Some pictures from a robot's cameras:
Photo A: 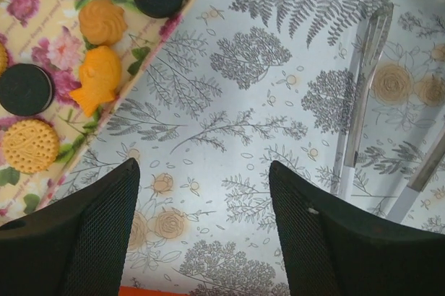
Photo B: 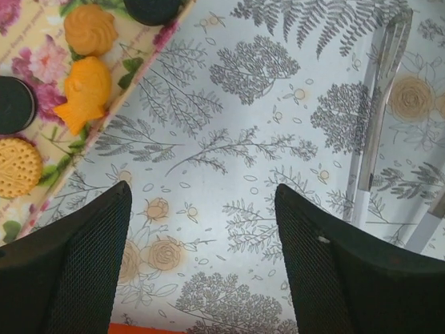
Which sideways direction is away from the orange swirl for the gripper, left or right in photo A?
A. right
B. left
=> A. right
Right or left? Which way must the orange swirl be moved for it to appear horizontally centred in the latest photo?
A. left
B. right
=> B. right
